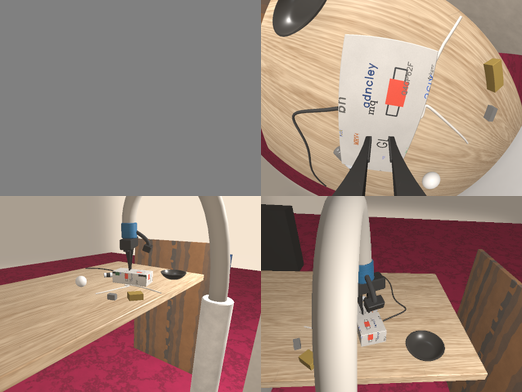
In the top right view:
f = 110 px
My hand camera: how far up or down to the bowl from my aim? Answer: Nudge it 6.3 inches up.
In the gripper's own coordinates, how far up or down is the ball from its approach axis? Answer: The ball is 5.8 inches down.
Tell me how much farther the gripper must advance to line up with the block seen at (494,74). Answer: Roughly 1.0 inches ahead of the tips.
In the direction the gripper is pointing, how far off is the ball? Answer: That'd be 0.6 inches.
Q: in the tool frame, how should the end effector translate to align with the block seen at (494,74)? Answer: Translate 6.7 inches right and 2.7 inches up.
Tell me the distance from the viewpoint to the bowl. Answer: About 3.7 inches from the camera.
